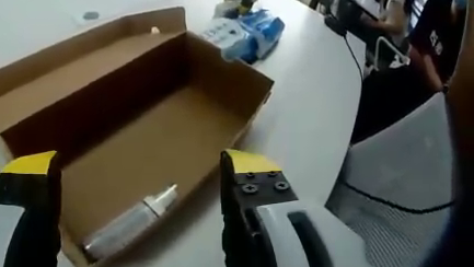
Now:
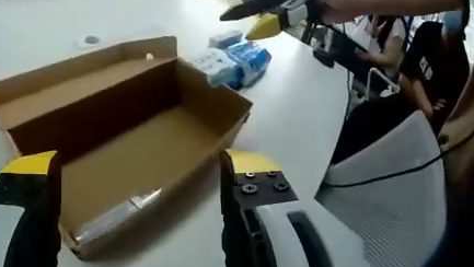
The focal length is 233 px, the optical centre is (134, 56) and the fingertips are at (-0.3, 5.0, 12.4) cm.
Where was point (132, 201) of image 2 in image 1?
[145, 202]
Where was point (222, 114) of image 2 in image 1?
[241, 93]
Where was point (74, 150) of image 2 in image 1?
[78, 146]
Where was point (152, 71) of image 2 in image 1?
[160, 48]
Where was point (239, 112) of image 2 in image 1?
[259, 91]
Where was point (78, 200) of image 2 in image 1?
[85, 203]
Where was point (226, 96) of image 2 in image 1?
[243, 73]
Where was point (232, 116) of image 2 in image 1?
[252, 96]
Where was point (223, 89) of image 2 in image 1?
[239, 64]
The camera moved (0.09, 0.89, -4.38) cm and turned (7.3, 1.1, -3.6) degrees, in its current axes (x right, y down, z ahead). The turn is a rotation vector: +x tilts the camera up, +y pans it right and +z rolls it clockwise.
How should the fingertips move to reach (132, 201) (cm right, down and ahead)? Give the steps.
Same point in image 1: (145, 202)
Lens distortion: significant, but it mostly cancels in the depth
With the camera's turn undone = (145, 202) rotated by (-7.3, -1.1, 3.6) degrees = (130, 247)
Parallax in y = 247 - 201 = 46 px
Pixels from centre = 247 - 56 = 191 px
Depth = (focal length * move down - pixels from centre * move ahead) / parallax = (233 * 0.89 - 191 * (-4.38)) / 46 = (207.37 - (-836.58)) / 46 = 1043.95 / 46 = 22.7 cm
Right of the camera ~ -0.2 cm
Down from the camera ~ 16.6 cm
Offset = (right, down, depth) - fingertips = (-0.2, 16.6, 22.7) - (-0.3, 5.0, 12.4) = (0.1, 11.6, 10.3) cm
Between the fingers? no
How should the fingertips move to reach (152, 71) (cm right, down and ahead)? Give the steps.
Same point in image 1: (160, 48)
Lens distortion: small
With the camera's turn undone = (160, 48) rotated by (-7.3, -1.1, 3.6) degrees = (155, 79)
Parallax in y = 79 - 71 = 8 px, too small to triangulate
Estimated depth ~ 35.6 cm
Right of the camera = (x - centre x) * depth / focal length = (152 - 134) * 35.6 / 233 = 2.8 cm
Down from the camera = (y - centre y) * depth / focal length = (71 - 56) * 35.6 / 233 = 2.3 cm
Offset = (right, down, depth) - fingertips = (2.8, 2.3, 35.6) - (-0.3, 5.0, 12.4) = (3.1, -2.7, 23.2) cm
Between the fingers? no
